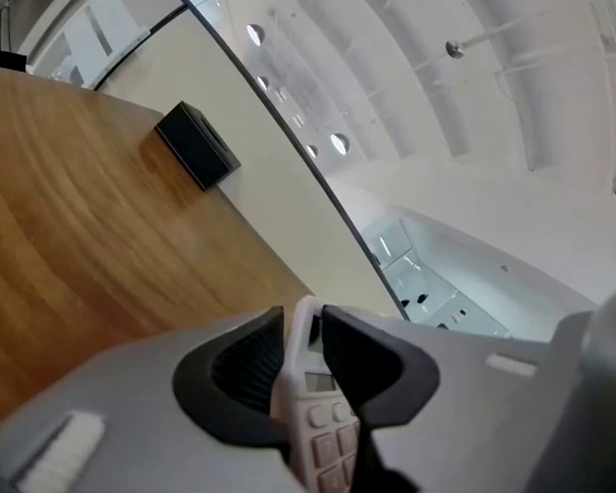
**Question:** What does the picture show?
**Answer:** A gripper with black fingers holds a pale calculator-like device with buttons beside a wooden table with a black box on it, under a white ceiling.

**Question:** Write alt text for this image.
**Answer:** Tilted wrist-camera view of a gripper holding a pale device with buttons near a wooden table.

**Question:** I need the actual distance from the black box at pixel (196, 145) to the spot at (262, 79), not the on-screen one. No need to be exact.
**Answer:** The segment joining the black box at pixel (196, 145) and the spot at (262, 79) has a length of 6.6 m.

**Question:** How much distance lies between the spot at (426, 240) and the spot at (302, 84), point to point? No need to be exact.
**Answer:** The spot at (426, 240) and the spot at (302, 84) are 5.5 m apart.

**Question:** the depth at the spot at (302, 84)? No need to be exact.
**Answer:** The z-distance from the camera to the spot at (302, 84) is 4.5 m.

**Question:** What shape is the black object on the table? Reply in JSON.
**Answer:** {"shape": "rectangular box"}

